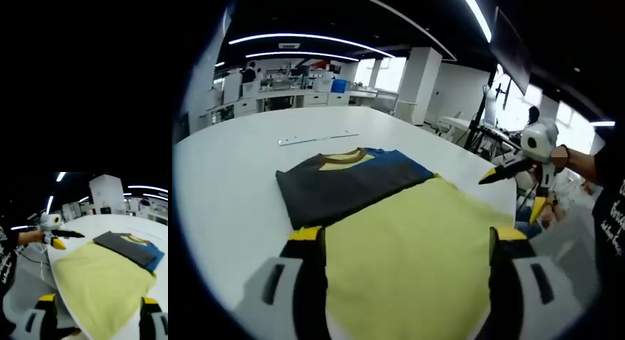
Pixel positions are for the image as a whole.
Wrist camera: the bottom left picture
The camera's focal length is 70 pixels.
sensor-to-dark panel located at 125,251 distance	255 millimeters
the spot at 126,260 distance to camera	222 millimeters
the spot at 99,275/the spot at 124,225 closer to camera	The spot at 99,275
